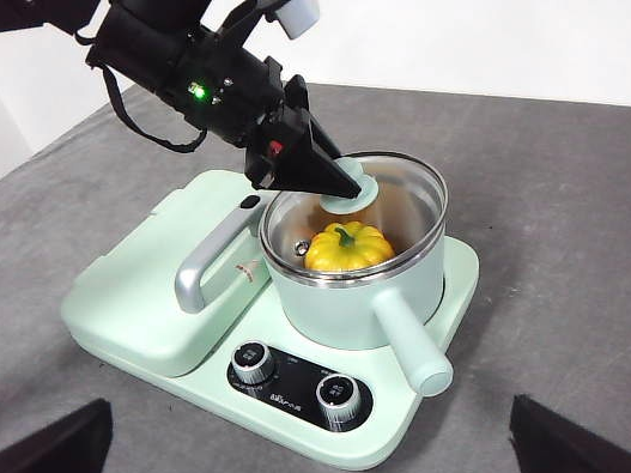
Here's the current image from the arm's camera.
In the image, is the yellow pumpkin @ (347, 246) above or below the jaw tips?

above

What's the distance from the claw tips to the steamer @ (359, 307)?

302 millimeters

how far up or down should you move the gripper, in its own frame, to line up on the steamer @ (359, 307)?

down by 96 millimeters

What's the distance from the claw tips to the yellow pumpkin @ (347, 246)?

362 millimeters

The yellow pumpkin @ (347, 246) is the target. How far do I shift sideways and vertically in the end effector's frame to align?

right by 33 millimeters and down by 68 millimeters

